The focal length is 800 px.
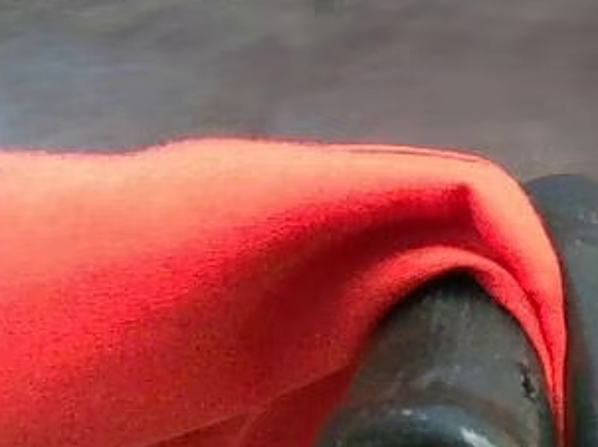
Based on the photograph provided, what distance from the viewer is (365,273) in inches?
2.64

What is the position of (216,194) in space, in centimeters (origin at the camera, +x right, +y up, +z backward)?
(-0.7, 0.3, -7.0)

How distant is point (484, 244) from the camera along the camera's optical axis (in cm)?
6.6

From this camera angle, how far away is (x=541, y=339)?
2.44 inches

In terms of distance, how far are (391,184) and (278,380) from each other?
0.87 inches

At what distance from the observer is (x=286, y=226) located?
0.223 feet

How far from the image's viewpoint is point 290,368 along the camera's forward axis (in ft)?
0.245

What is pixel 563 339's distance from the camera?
0.204 feet

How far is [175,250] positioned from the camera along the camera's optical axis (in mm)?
70

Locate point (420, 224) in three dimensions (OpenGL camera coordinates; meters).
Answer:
(0.010, 0.000, -0.067)

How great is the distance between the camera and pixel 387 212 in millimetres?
67

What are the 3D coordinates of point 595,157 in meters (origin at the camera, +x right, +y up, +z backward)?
(0.197, 0.044, -0.515)

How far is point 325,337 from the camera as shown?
0.233ft

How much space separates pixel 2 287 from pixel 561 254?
0.161 ft
